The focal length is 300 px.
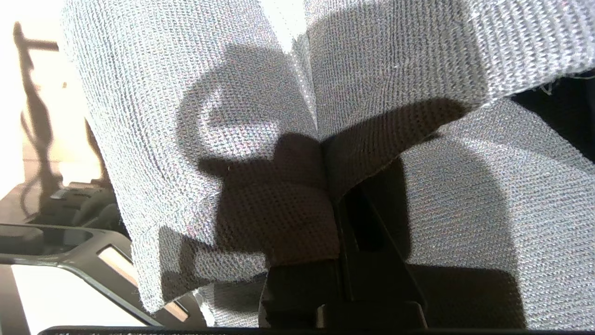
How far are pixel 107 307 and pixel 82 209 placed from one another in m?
0.19

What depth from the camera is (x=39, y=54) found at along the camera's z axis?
0.46 m

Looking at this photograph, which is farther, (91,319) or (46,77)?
(46,77)

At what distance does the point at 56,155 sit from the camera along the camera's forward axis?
0.49 metres

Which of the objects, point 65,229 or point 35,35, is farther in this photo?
point 35,35

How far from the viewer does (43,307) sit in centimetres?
28.1

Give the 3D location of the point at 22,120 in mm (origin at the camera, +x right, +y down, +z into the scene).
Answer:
(-442, -77, 482)

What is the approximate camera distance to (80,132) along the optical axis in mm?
485

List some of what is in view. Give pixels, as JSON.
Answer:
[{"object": "slippers", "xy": [195, 93]}]

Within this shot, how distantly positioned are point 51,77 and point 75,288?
14.33 inches

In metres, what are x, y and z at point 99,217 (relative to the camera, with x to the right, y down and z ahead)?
(-0.277, 0.070, 0.419)

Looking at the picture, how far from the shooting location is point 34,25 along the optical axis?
1.468 ft

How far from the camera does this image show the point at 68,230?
13.30 inches

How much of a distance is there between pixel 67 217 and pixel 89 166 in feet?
0.44

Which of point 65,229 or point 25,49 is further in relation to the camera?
point 25,49

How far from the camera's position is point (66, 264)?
270 mm

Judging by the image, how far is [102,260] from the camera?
29.8 centimetres

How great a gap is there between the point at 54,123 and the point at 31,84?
0.06 m
